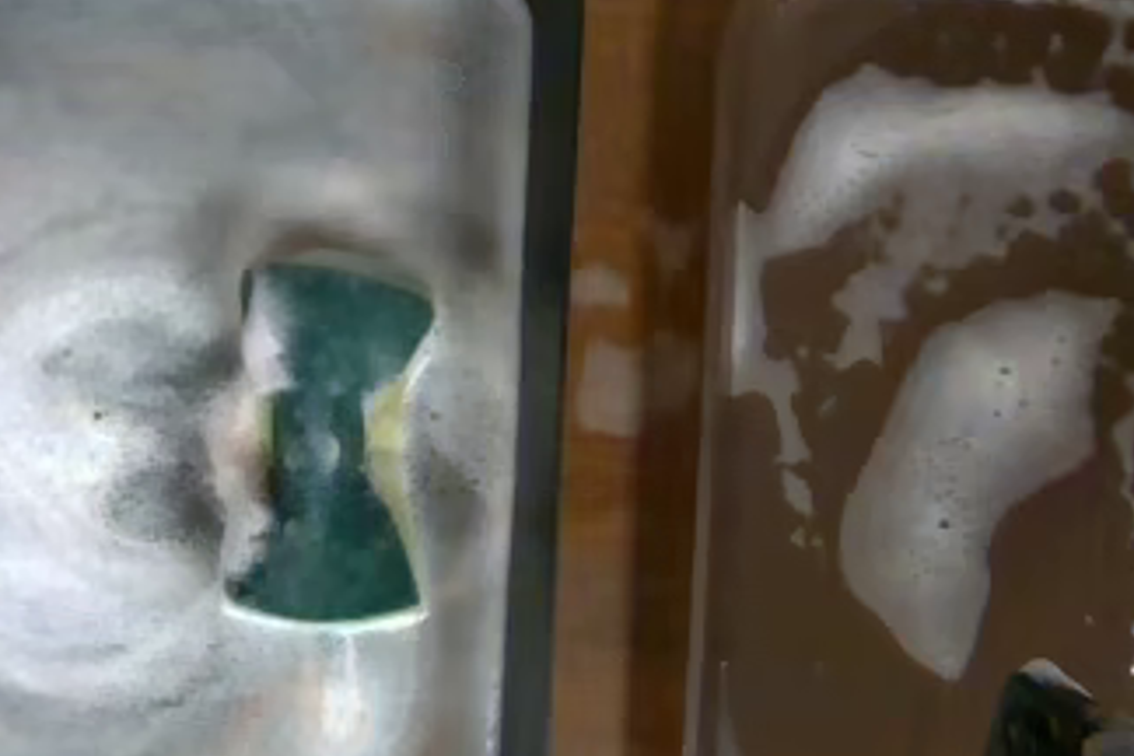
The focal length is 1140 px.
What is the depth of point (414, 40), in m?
0.316
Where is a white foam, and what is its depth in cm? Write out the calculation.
Position in the image: (985, 432)
Edges: (880, 615), (1068, 295)
Apparent size = sqrt((1068 - 880)^2 + (615 - 295)^2) = 371 px
True size: about 10.7 cm
Distance from the camera = focal length * true size / apparent size = 1140 * 10.7 / 371 = 32.9 cm
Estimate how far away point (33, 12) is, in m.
0.311
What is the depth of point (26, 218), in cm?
31.1
